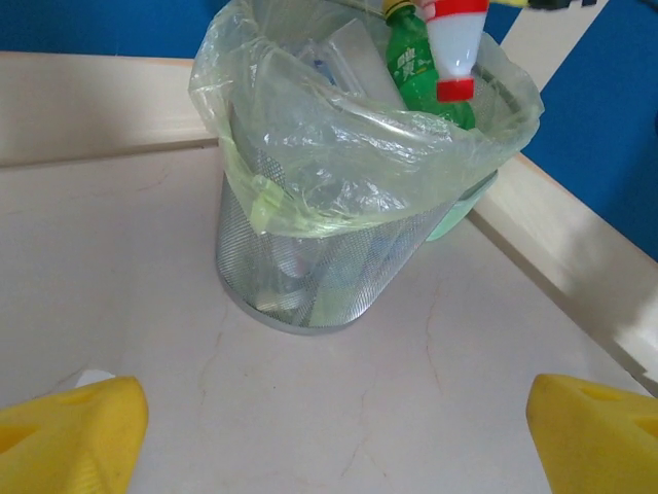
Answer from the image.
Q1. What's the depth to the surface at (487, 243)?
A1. 717 mm

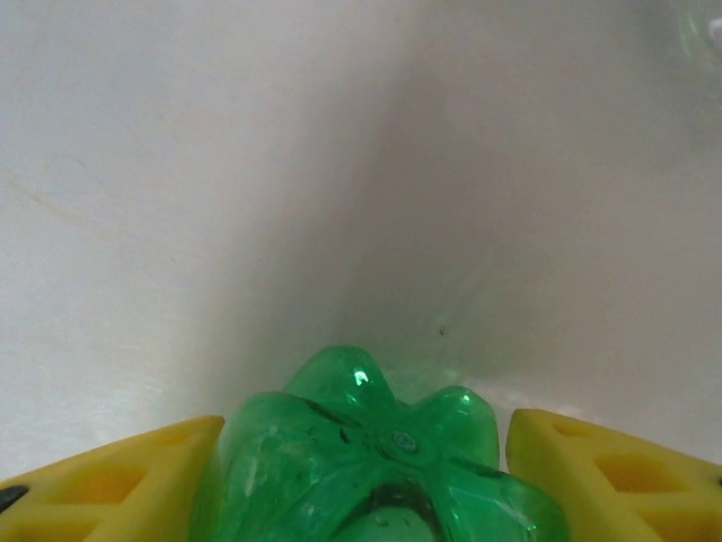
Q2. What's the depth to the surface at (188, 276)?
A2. 98 mm

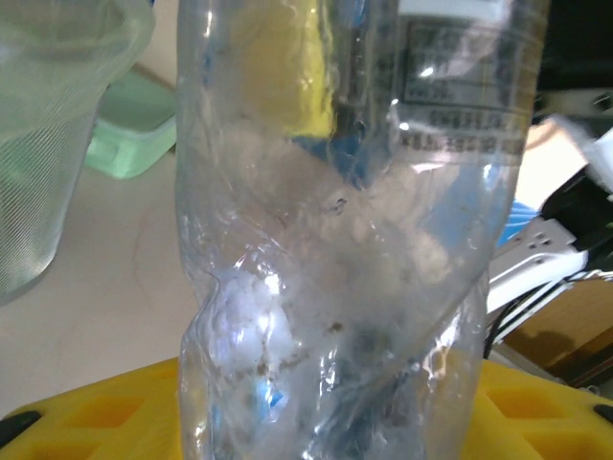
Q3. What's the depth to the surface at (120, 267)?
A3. 481 mm

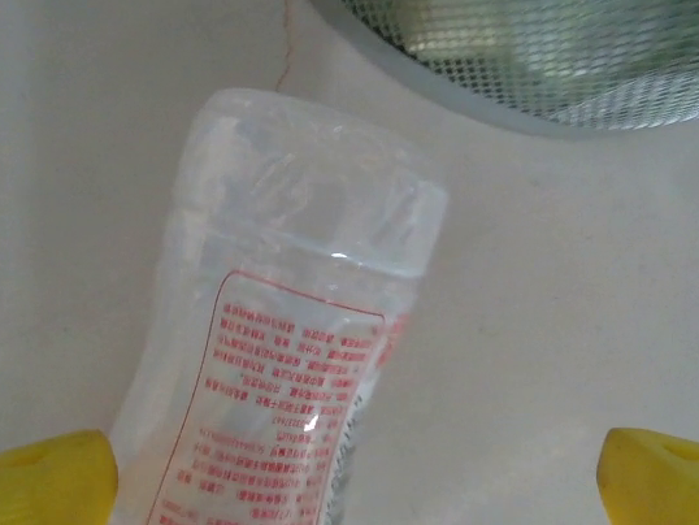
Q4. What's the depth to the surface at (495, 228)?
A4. 154 mm

